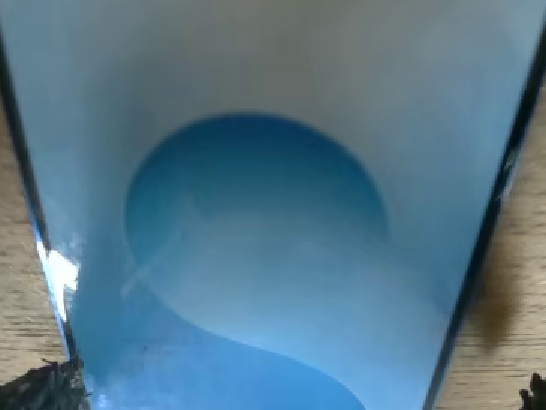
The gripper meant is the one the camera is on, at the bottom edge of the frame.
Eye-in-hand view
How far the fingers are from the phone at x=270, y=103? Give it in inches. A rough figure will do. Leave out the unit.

2

